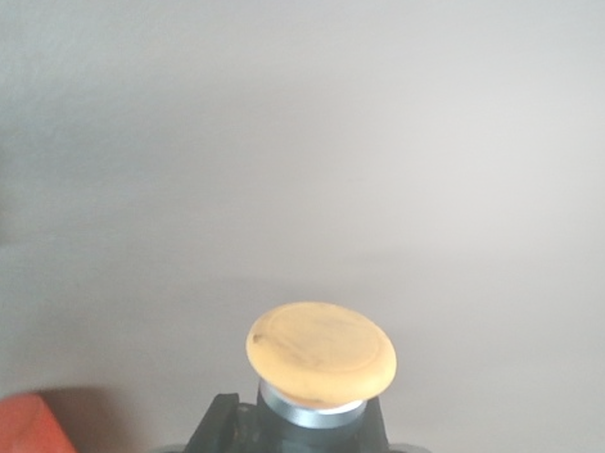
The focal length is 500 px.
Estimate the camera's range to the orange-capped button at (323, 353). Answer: The orange-capped button at (323, 353) sits about 12.0 cm away.
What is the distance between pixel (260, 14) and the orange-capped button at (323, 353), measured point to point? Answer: Close to 9.9 cm.
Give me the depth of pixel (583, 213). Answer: The camera is 16.3 cm from pixel (583, 213).
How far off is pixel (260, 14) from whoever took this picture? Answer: 14.9 cm or so.
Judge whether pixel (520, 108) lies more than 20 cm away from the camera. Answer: no
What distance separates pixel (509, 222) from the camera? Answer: Roughly 16.6 cm.
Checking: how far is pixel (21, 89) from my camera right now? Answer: Maybe 16.3 cm.
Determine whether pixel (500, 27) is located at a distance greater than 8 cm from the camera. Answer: yes
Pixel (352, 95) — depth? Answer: Roughly 15.5 cm.
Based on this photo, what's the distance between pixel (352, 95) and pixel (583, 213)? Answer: They're about 8.8 cm apart.
